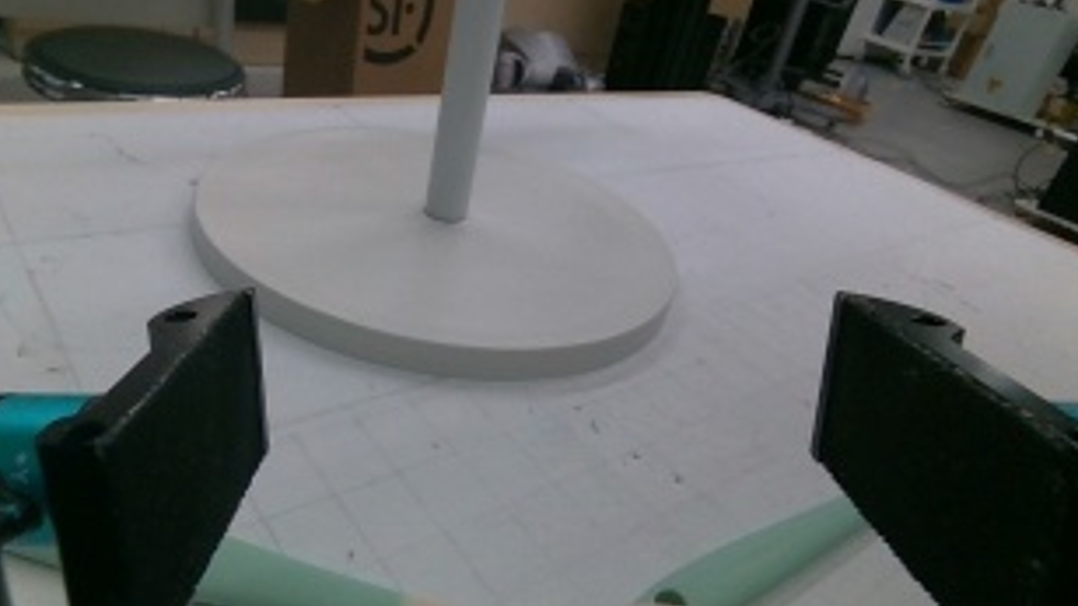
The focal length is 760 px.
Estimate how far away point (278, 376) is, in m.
0.237
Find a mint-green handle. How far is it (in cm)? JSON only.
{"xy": [733, 576], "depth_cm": 19.4}
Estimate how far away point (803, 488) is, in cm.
23.9
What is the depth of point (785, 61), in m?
3.471
